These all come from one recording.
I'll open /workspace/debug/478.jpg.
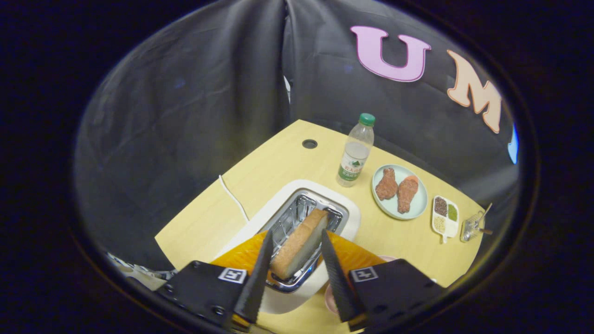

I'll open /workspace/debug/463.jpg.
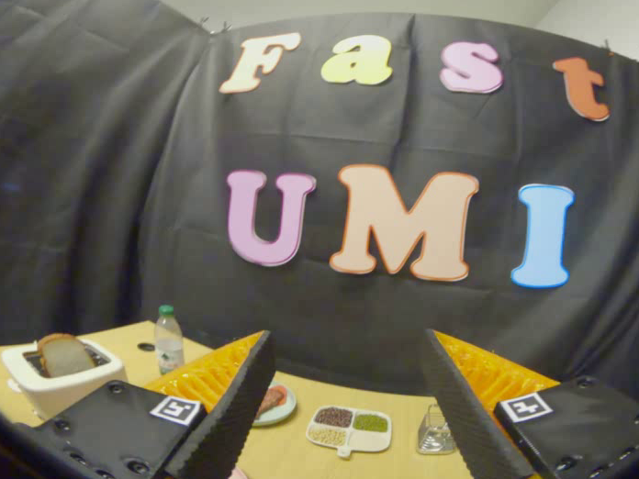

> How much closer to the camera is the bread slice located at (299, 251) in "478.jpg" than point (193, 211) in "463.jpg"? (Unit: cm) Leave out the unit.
79.7
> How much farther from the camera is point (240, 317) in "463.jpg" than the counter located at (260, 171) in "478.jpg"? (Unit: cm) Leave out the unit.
41.8
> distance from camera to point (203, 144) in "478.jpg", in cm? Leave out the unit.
47.8
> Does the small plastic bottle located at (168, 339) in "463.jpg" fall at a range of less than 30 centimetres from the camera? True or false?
False.
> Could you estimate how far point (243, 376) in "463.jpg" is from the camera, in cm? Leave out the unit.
10.3
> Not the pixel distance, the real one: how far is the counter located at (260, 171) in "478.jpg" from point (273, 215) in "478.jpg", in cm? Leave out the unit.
27.7
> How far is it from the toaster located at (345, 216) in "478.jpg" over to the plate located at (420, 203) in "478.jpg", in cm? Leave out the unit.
33.9
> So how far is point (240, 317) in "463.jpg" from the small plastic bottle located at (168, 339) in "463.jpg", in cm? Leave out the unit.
33.7
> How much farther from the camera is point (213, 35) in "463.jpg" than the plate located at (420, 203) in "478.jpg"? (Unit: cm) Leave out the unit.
58.3
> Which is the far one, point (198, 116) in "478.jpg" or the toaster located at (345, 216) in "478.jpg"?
point (198, 116) in "478.jpg"
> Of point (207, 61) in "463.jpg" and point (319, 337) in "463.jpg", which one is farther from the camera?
point (207, 61) in "463.jpg"
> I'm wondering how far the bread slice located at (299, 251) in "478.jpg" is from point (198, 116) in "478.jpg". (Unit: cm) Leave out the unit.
54.9
